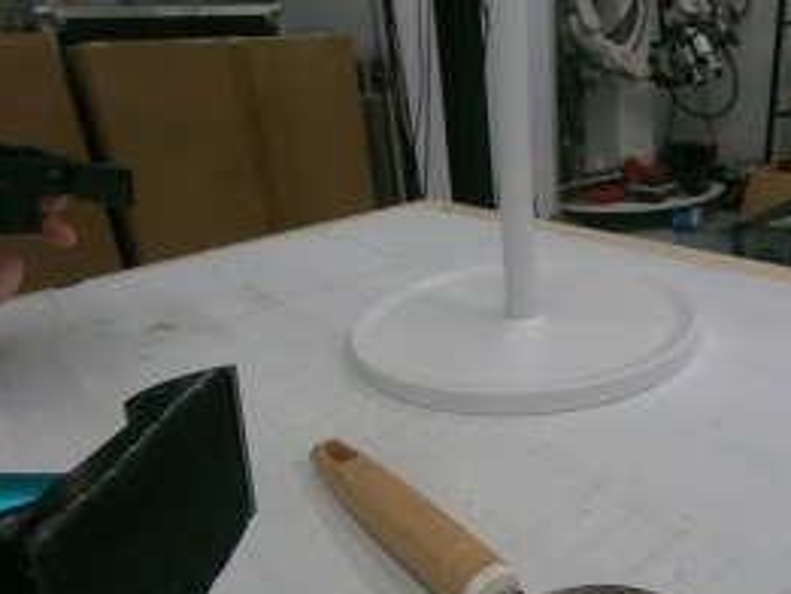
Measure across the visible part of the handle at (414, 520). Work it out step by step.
True size ~ 2.0 cm
Opposite edges: (389, 549), (429, 504)
Apparent size = sqrt((429 - 389)**2 + (549 - 504)**2) = 60 px
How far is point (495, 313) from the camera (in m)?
0.411
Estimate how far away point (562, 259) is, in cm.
53.7
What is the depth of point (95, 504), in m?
0.062
